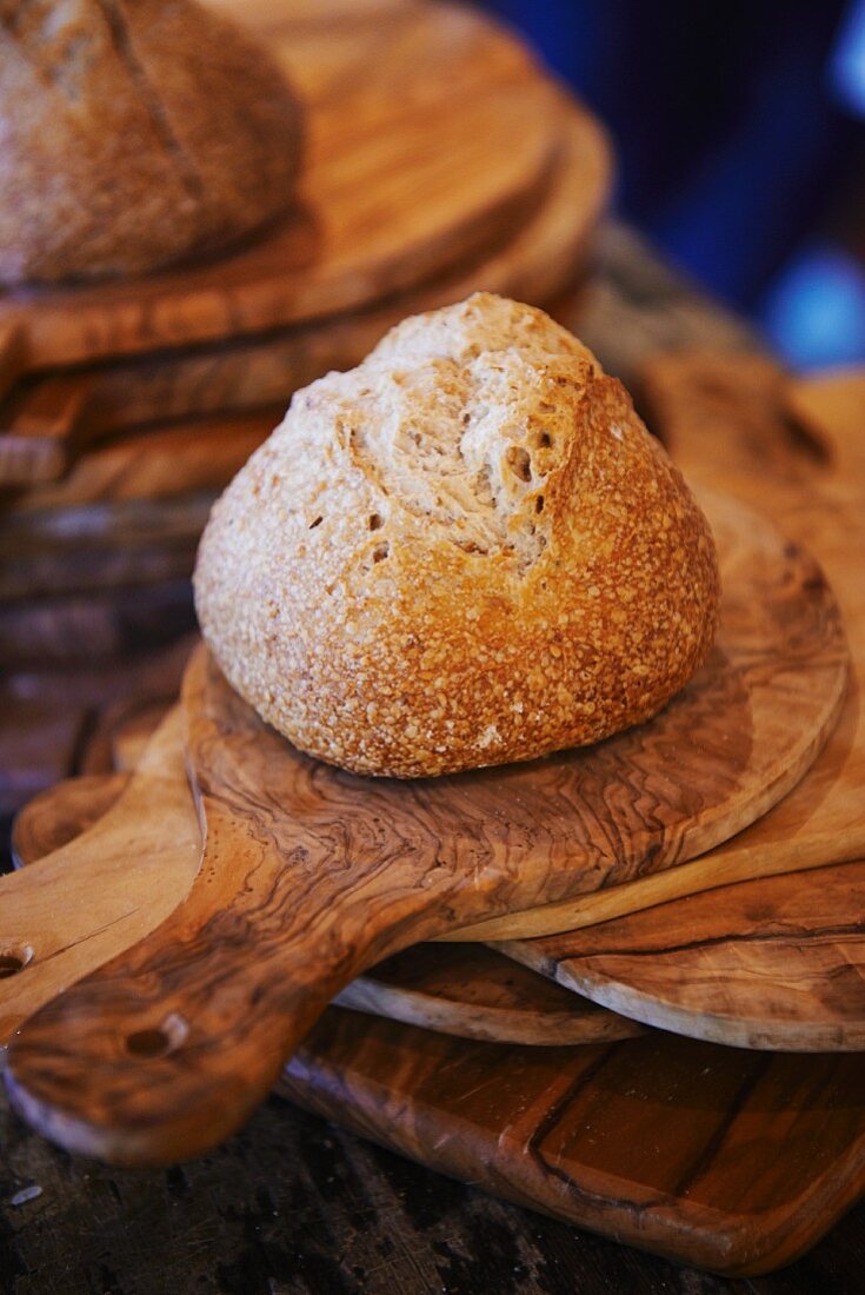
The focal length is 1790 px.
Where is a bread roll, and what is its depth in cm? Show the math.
Pixel: (460, 553)
Edge pixels: (199, 616), (689, 499)
Size in pixels = √((689 - 199)² + (616 - 499)²) = 504 px
Actual size ≈ 14.0 cm
Distance from the camera = focal length × actual size / size in pixels = 1790 × 14.0 / 504 = 49.7 cm
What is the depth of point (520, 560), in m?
0.50
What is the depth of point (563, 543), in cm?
49.6
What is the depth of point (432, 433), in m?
0.51
